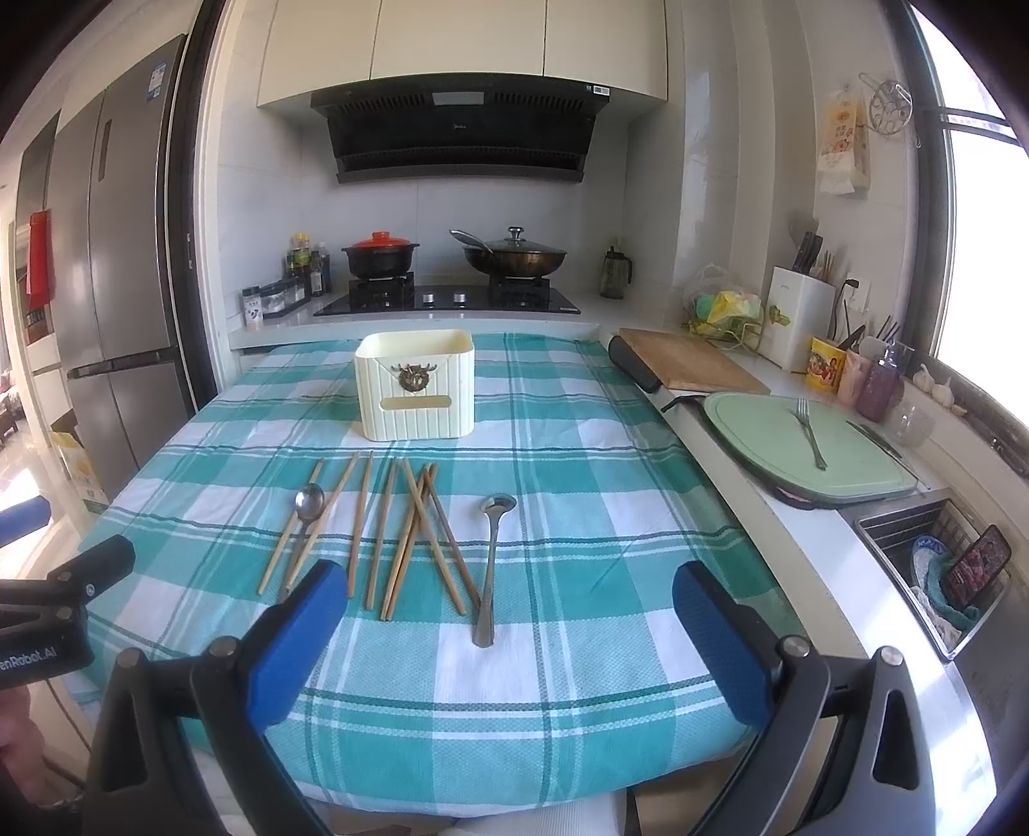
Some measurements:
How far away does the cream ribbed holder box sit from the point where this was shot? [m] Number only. 0.499
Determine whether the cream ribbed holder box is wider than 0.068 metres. Yep
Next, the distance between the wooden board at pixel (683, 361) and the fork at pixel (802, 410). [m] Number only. 0.244
